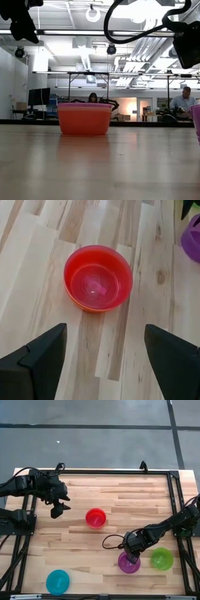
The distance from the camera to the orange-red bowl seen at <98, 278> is 35.4 centimetres.
